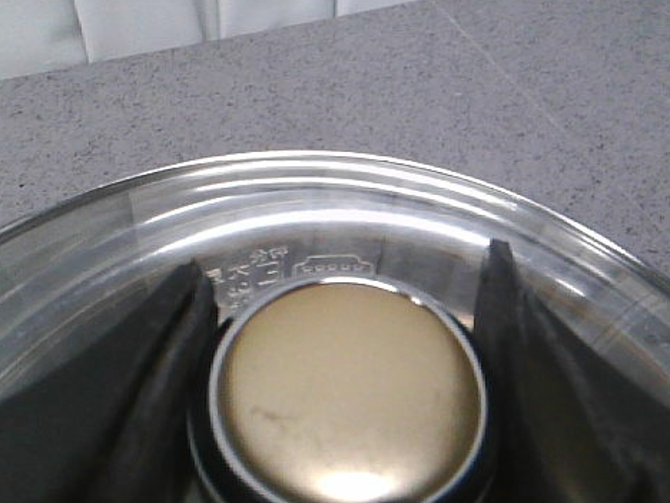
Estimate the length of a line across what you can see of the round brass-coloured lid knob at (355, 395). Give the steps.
True span ≈ 3.7 cm
Edges: (214, 419), (479, 374)
Span in pixels = √((479 − 214)² + (419 − 374)²) = 269 px
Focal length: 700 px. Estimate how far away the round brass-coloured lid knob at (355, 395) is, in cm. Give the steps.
Distance = focal length × true span ÷ span in pixels = 700 × 3.7 ÷ 269 = 9.6 cm
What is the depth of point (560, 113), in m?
0.48
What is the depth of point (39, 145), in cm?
43.8
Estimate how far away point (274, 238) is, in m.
0.20
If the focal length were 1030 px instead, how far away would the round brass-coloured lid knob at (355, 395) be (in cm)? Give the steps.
Distance = focal length × true span ÷ span in pixels = 1030 × 3.7 ÷ 269 = 14.2 cm
